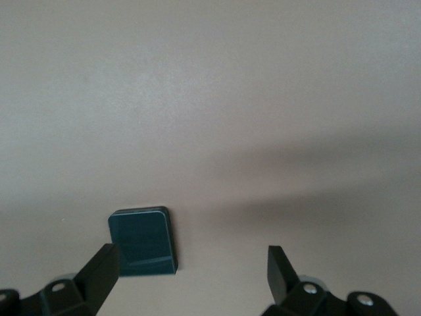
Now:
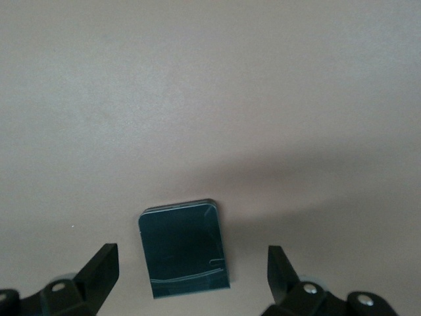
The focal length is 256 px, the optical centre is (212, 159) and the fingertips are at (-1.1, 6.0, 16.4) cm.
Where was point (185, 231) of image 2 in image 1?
[142, 230]
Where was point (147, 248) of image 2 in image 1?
[116, 241]
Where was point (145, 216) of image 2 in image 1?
[113, 217]
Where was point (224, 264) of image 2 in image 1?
[171, 256]
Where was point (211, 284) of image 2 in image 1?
[160, 269]
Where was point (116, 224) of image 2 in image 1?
[95, 220]
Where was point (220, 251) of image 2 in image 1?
[167, 247]
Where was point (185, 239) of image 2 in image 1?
[142, 236]
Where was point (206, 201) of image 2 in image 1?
[160, 208]
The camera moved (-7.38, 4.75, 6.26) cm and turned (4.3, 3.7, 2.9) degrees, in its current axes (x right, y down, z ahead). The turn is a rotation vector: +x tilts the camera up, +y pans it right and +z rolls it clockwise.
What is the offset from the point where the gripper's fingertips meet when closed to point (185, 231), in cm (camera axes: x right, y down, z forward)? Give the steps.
Same point in image 1: (142, 230)
Lens distortion: small
Corrected for the turn = (142, 230) rotated by (-4.3, -3.7, -2.9) degrees = (126, 257)
Shift in x = 126 - 185 = -59 px
Pixels from centre = 126 - 212 = -86 px
Depth = (focal length × move right - pixels from centre × move ahead) / shift = (256 × (-7.38) - (-86) × 6.26) / (-59) = (-1889.28 - (-538.36)) / (-59) = -1350.92 / (-59) = 22.9 cm
Right of the camera = (x - centre x) × depth / focal length = (185 - 212) × 22.9 / 256 = -2.4 cm
Down from the camera = (y - centre y) × depth / focal length = (231 - 159) × 22.9 / 256 = 6.4 cm
From the fingertips = (right, down, depth) - fingertips = (-2.4, 6.4, 22.9) - (-1.1, 6.0, 16.4) = (-1.3, 0.4, 6.5) cm
Between the fingers? no
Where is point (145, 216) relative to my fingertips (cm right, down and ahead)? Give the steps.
Same point in image 1: (113, 217)
Lens distortion: small
Corrected for the turn = (113, 217) rotated by (-4.3, -3.7, -2.9) degrees = (95, 245)
Shift in x = 95 - 145 = -50 px
Pixels from centre = 95 - 212 = -117 px
Depth = (focal length × move right - pixels from centre × move ahead) / shift = (256 × (-7.38) - (-117) × 6.26) / (-50) = (-1889.28 - (-732.42)) / (-50) = -1156.86 / (-50) = 23.1 cm
Right of the camera = (x - centre x) × depth / focal length = (145 - 212) × 23.1 / 256 = -6.0 cm
Down from the camera = (y - centre y) × depth / focal length = (216 - 159) × 23.1 / 256 = 5.1 cm
From the fingertips = (right, down, depth) - fingertips = (-6.0, 5.1, 23.1) - (-1.1, 6.0, 16.4) = (-4.9, -0.9, 6.7) cm
Between the fingers? no
